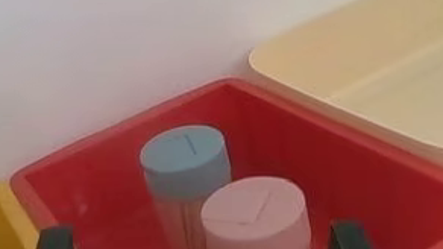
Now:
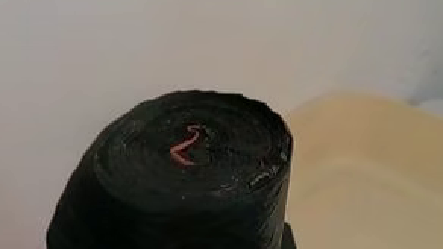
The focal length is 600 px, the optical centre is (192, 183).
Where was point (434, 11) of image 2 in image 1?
out of view
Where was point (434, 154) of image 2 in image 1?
out of view
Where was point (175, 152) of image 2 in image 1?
moved
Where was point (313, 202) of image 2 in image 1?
out of view
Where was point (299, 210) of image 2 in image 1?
out of view
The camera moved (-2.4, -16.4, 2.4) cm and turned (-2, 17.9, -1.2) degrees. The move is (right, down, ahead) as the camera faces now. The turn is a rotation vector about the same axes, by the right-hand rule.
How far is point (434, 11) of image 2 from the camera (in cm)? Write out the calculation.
Same point in image 1: out of view, so can't triangulate
Estimated depth ~ 74.1 cm
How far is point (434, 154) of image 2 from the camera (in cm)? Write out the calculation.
Same point in image 1: out of view, so can't triangulate
Estimated depth ~ 58.8 cm
